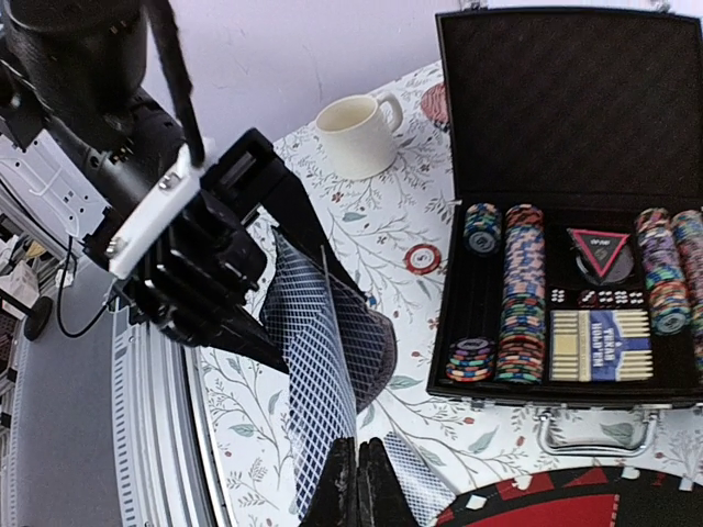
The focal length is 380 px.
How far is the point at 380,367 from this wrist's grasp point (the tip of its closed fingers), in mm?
68

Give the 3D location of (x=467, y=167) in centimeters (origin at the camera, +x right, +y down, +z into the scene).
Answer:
(12.2, -10.1, 38.1)

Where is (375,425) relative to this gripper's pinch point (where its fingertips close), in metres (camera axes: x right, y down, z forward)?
(0.019, 0.097, 0.225)

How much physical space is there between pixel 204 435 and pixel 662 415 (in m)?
0.458

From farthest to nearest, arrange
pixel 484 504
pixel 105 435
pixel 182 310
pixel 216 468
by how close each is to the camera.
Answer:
1. pixel 105 435
2. pixel 216 468
3. pixel 484 504
4. pixel 182 310

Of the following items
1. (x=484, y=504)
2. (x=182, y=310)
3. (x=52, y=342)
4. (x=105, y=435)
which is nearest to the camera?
(x=182, y=310)

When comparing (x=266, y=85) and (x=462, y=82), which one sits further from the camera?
(x=266, y=85)

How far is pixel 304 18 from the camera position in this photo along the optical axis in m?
0.577

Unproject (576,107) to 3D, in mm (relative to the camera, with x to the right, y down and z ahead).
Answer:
(228, -158, 315)

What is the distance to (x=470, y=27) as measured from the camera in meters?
0.321

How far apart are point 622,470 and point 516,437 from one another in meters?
0.100

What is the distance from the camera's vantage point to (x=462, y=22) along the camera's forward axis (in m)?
0.320

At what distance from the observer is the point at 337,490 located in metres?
0.067

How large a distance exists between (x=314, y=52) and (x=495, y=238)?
511 millimetres

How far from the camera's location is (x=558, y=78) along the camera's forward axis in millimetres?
311

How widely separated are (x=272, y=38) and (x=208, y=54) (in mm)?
120

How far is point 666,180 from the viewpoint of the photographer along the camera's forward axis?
29.6 centimetres

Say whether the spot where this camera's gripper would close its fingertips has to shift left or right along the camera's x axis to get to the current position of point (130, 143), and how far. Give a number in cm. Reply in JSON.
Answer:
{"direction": "left", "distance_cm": 10.6}

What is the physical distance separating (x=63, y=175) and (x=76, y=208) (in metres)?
0.049

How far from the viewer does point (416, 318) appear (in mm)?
369

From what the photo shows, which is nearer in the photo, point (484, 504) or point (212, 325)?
point (212, 325)

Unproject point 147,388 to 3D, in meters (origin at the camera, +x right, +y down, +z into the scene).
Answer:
(-0.274, 0.169, 0.430)

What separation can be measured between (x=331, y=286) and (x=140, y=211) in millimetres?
87

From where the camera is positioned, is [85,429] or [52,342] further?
[52,342]

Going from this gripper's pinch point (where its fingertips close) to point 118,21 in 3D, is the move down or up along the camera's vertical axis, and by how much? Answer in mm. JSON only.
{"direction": "up", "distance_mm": 134}

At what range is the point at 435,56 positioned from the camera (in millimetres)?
713

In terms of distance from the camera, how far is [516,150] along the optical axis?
35.6 cm
